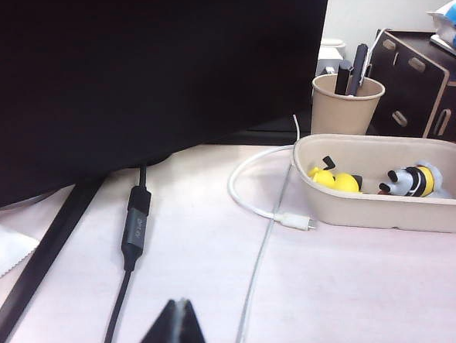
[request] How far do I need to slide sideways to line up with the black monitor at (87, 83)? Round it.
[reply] 9 centimeters to the left
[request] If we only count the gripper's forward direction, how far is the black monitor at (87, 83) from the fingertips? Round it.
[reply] 20 centimeters
